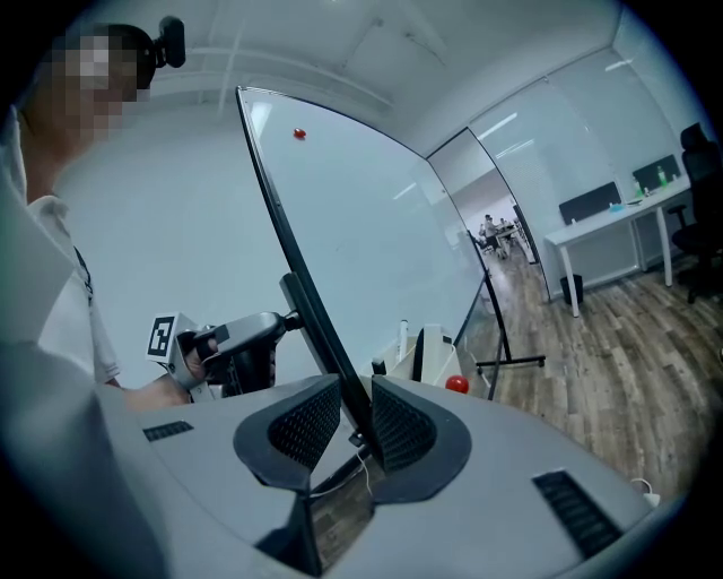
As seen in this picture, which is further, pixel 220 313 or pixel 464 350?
pixel 464 350

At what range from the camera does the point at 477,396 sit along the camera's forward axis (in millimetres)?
1001

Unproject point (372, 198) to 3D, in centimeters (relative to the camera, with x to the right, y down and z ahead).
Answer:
(3.6, -24.2, 42.4)

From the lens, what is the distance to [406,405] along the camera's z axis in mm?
78

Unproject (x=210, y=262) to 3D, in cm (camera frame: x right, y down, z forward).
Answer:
(-83.6, -14.5, 77.9)

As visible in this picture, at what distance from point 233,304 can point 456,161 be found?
293.9cm

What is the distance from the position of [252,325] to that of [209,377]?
9.8 centimetres

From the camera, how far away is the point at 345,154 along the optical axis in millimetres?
420

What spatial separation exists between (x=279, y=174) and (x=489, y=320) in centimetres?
253.7

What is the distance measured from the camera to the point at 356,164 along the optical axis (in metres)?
0.43

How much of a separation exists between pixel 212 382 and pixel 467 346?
2.12m

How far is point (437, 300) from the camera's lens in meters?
0.46

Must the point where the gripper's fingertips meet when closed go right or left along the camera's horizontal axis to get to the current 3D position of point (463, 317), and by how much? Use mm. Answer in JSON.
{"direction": "right", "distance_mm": 384}

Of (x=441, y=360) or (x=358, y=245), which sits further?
(x=358, y=245)

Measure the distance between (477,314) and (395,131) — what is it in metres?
2.95

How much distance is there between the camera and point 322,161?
1.161ft

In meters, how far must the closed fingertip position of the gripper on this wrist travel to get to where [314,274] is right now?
0.17

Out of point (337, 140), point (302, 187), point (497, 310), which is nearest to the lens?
point (302, 187)

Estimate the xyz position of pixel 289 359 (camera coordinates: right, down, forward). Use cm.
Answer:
(-39.9, 40.9, 90.6)

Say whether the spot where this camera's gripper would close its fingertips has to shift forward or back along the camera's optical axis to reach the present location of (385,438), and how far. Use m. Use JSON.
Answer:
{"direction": "back", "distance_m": 0.023}

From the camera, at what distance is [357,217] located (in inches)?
14.32

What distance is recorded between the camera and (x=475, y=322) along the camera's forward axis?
1.94 meters

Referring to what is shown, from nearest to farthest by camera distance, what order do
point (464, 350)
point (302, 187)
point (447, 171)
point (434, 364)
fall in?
point (434, 364) → point (302, 187) → point (464, 350) → point (447, 171)

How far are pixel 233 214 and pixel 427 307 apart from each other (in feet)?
4.02

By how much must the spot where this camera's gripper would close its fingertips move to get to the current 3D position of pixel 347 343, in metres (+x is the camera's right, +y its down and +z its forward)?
(-0.010, 0.029, 0.142)

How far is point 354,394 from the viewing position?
210mm

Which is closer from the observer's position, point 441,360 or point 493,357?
point 441,360
